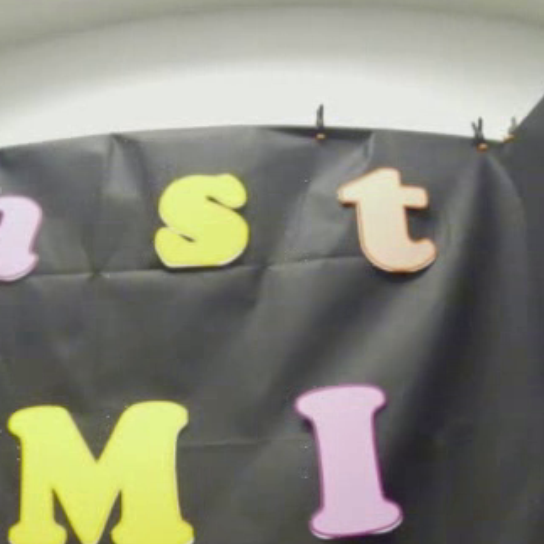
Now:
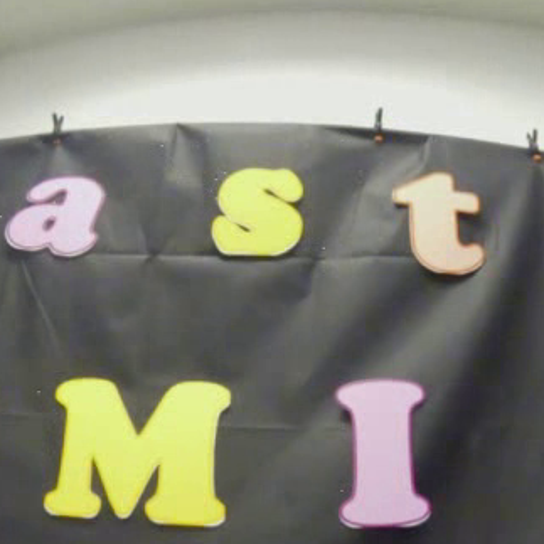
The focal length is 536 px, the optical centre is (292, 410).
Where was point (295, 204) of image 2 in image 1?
[239, 210]
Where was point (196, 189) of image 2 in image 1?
[136, 201]
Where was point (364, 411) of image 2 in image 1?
[325, 419]
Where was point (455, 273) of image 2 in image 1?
[407, 271]
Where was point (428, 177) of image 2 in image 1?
[373, 174]
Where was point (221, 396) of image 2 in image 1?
[178, 415]
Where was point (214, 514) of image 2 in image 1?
[183, 536]
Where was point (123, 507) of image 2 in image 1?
[89, 536]
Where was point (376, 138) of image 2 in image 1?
[318, 137]
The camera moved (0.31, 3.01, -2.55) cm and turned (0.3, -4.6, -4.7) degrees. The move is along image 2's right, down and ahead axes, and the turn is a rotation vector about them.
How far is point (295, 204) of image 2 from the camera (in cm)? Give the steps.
In image 1: (239, 210)
Lens distortion: too large to triangulate
Depth: about 108.5 cm
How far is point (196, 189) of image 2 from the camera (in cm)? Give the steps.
In image 1: (136, 201)
Lens distortion: too large to triangulate
Depth: about 110.4 cm
